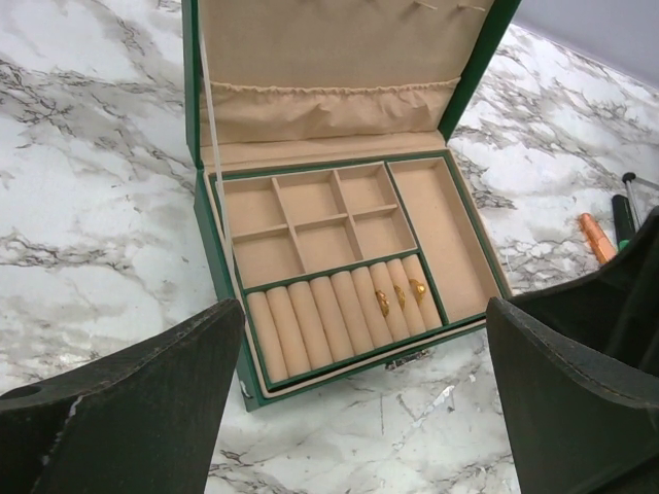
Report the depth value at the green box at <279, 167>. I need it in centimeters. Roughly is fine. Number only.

35

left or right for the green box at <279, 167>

left

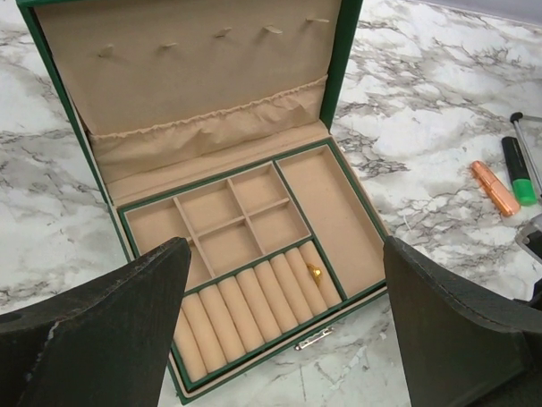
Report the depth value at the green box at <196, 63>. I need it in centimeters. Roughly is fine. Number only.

29

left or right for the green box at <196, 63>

left

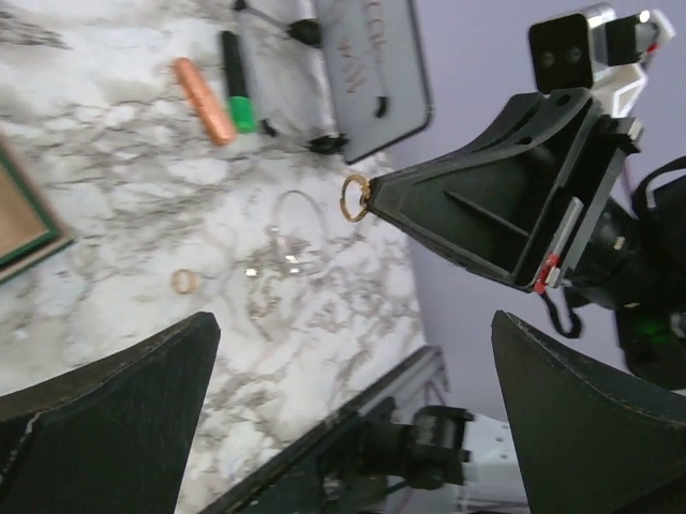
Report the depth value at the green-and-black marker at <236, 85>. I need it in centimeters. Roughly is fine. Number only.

48

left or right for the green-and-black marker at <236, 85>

left

